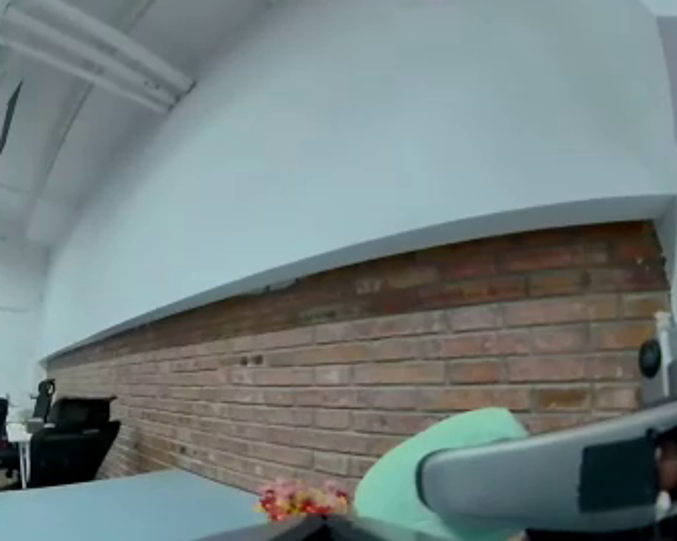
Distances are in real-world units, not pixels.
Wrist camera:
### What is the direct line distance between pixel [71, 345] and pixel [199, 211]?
200.4cm

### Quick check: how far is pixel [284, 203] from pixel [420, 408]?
64.7cm

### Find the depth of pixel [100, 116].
208.1cm

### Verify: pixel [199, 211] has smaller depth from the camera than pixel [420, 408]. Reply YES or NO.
NO

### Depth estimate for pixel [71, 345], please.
198.6cm

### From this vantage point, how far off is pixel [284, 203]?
87.5cm

